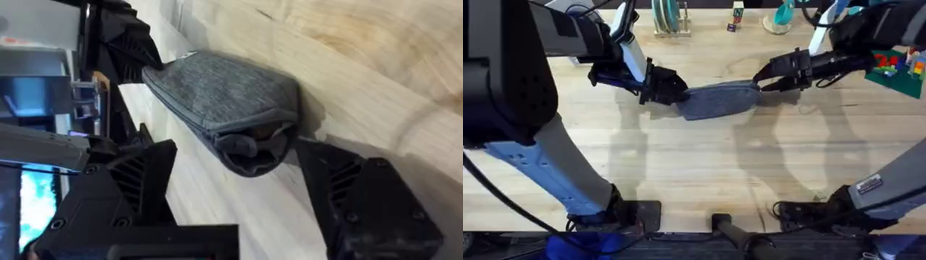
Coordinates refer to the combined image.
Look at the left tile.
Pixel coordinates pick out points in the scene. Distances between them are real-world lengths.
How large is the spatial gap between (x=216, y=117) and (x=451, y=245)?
172 mm

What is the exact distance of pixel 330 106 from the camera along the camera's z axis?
212 millimetres

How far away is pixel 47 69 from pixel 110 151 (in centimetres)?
289.0

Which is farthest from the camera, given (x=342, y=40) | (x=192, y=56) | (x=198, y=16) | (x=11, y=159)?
(x=11, y=159)

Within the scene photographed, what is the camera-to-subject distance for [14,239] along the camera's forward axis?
2.336 m

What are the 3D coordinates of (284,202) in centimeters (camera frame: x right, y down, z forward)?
(5.0, 7.7, 26.7)

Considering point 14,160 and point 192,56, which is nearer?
point 192,56

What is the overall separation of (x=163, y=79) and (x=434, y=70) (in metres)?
0.240

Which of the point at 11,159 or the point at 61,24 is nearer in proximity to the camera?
the point at 61,24

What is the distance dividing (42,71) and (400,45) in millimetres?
3389

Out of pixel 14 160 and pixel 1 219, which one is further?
pixel 1 219

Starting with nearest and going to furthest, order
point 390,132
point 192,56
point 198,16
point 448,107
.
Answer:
point 448,107
point 390,132
point 192,56
point 198,16

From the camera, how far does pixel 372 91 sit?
182 mm

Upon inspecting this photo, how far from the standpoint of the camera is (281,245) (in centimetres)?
27.7

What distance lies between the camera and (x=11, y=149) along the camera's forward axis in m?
0.451

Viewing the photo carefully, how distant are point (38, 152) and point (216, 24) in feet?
1.303

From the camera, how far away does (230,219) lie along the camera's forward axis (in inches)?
14.22

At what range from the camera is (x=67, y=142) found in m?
0.507

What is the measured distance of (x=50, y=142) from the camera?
19.21 inches

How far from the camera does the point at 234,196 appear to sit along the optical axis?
34.8cm

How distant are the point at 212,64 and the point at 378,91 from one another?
157 millimetres

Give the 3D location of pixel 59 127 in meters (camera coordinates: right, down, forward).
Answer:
(-1.656, 0.003, 2.498)

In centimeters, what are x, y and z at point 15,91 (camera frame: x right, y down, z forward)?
(-132.1, -20.8, 159.1)
